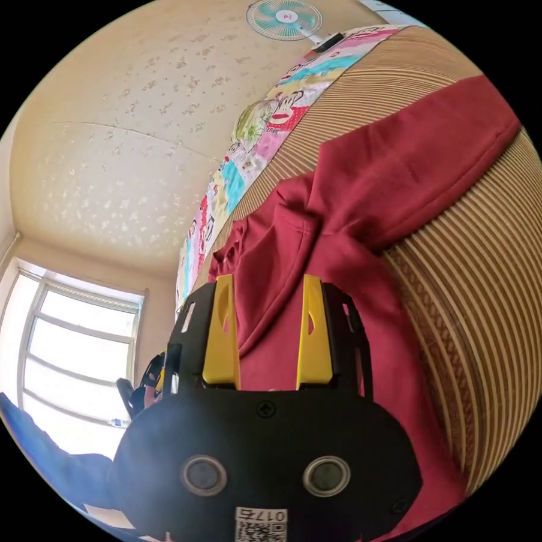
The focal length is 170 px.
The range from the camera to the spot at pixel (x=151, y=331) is 111 centimetres.
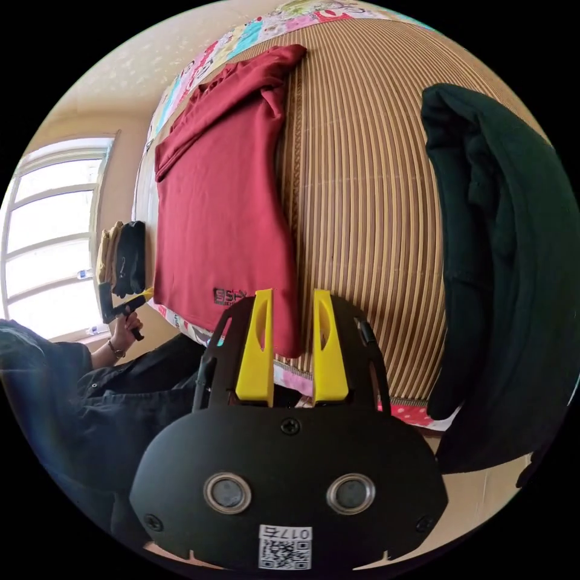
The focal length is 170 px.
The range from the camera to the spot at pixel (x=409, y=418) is 12 centimetres.
